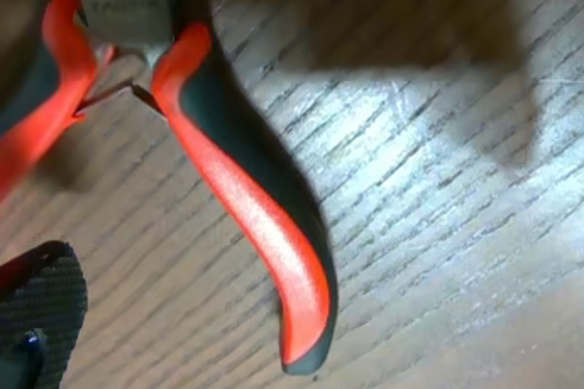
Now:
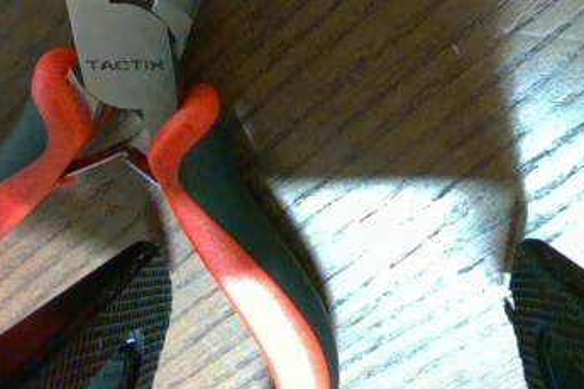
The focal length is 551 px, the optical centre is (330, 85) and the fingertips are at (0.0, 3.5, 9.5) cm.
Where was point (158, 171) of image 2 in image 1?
[162, 100]
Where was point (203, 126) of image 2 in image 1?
[197, 59]
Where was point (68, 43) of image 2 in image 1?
out of view
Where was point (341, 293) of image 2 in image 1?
[334, 214]
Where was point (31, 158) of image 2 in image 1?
[46, 97]
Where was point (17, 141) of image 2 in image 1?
[34, 80]
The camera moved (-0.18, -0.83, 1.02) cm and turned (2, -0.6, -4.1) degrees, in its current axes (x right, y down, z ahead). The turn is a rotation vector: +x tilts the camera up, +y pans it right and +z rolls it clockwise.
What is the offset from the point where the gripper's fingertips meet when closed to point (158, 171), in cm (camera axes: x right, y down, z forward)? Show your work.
Same point in image 1: (162, 100)
Lens distortion: small
Corrected for the turn = (162, 100) rotated by (-2, 0.6, 4.1) degrees = (167, 107)
Parallax in y = 107 − 171 = -64 px
Pixels from centre = 107 − 85 = 22 px
Depth = (focal length × move down − pixels from centre × move ahead) / parallax = (551 × (-0.83) − 22 × 1.02) / (-64) = (-457.33 − 22.44) / (-64) = -479.77 / (-64) = 7.5 cm
Right of the camera = (x − centre x) × depth / focal length = (158 − 330) × 7.5 / 551 = -2.3 cm
Down from the camera = (y − centre y) × depth / focal length = (171 − 85) × 7.5 / 551 = 1.2 cm
Offset = (right, down, depth) − fingertips = (-2.3, 1.2, 7.5) − (0.0, 3.5, 9.5) = (-2.3, -2.3, -2.0) cm
Between the fingers? no
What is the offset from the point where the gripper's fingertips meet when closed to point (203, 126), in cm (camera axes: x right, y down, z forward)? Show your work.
Same point in image 1: (197, 59)
Lens distortion: small
Corrected for the turn = (197, 59) rotated by (-2, 0.6, 4.1) degrees = (205, 69)
Parallax in y = 69 − 126 = -57 px
Pixels from centre = 69 − 85 = -16 px
Depth = (focal length × move down − pixels from centre × move ahead) / parallax = (551 × (-0.83) − (-16) × 1.02) / (-57) = (-457.33 − (-16.32)) / (-57) = -441.01 / (-57) = 7.7 cm
Right of the camera = (x − centre x) × depth / focal length = (203 − 330) × 7.7 / 551 = -1.8 cm
Down from the camera = (y − centre y) × depth / focal length = (126 − 85) × 7.7 / 551 = 0.6 cm
Offset = (right, down, depth) − fingertips = (-1.8, 0.6, 7.7) − (0.0, 3.5, 9.5) = (-1.8, -2.9, -1.8) cm
Between the fingers? no
